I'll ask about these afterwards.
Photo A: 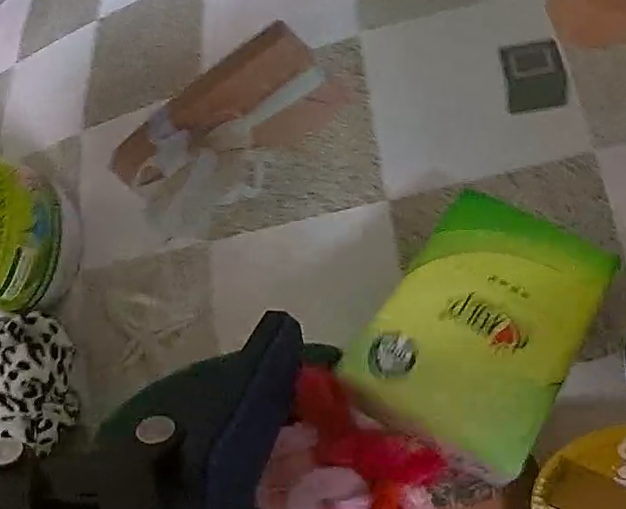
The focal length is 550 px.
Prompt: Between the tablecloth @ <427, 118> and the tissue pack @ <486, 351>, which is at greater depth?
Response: the tablecloth

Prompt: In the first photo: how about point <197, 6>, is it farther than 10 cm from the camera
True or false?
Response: true

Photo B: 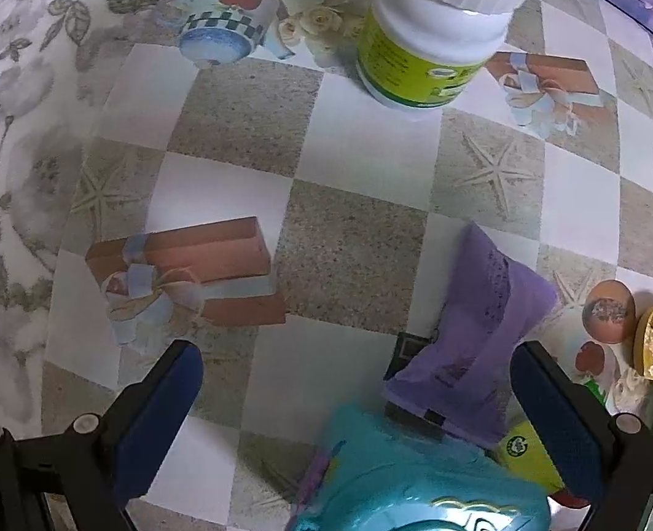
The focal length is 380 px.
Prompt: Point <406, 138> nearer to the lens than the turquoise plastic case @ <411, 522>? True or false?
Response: false

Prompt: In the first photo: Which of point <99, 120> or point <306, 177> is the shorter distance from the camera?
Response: point <306, 177>

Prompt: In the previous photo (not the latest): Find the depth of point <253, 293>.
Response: 18.2 cm

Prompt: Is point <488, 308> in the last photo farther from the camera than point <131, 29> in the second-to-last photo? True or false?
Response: false

